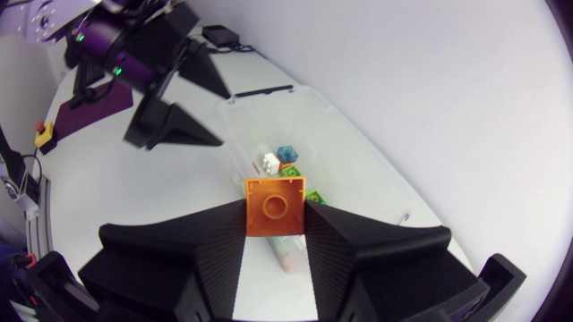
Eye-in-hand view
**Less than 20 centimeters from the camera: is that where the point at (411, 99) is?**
no

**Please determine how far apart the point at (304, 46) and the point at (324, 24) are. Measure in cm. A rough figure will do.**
Estimated: 12 centimeters.

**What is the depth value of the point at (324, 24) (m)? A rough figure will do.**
About 0.54 meters.

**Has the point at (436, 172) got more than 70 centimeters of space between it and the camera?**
no

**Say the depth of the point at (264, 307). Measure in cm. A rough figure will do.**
The depth is 25 centimeters.

